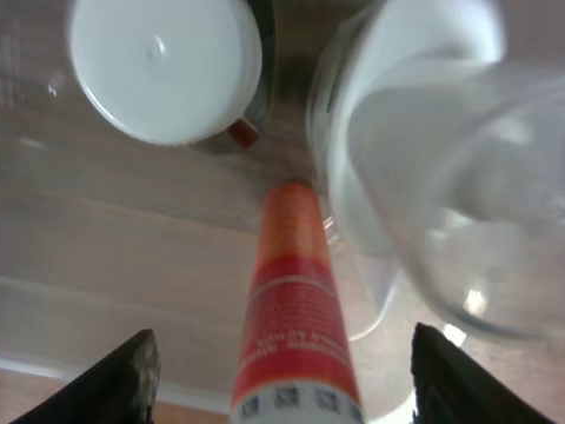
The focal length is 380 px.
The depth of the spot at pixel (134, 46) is 5.9 cm.
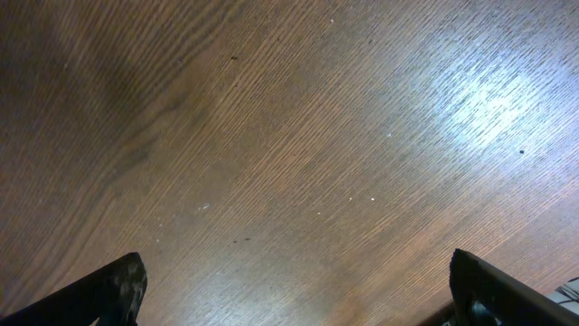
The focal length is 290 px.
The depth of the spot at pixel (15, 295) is 27.3 cm.
